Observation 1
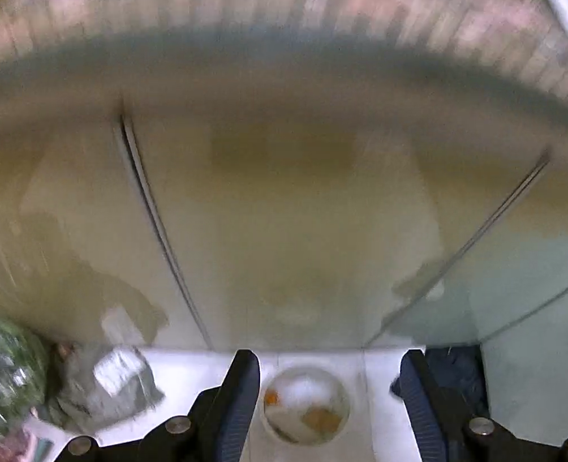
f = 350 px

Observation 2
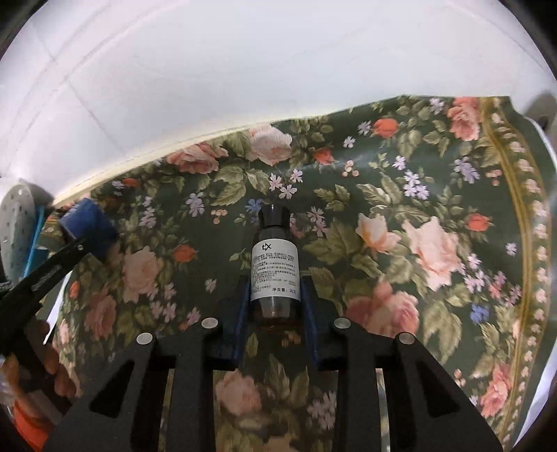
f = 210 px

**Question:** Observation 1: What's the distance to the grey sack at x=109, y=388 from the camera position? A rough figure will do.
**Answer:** 64 centimetres.

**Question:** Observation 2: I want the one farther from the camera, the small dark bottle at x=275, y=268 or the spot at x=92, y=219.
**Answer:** The spot at x=92, y=219.

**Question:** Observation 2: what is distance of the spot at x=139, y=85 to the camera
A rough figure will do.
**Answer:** 16 centimetres.

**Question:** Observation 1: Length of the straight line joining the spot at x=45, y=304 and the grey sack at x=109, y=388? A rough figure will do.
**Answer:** 26 centimetres.

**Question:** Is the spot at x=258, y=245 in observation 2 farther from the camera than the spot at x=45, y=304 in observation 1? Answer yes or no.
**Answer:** No.

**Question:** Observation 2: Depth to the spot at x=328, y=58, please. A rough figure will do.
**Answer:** 15 centimetres.

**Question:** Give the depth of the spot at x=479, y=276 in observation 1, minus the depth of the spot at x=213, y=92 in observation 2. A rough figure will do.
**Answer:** 24 centimetres.

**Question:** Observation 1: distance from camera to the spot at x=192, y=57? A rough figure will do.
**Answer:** 16 centimetres.

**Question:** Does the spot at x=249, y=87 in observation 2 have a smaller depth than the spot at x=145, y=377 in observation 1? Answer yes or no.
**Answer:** Yes.

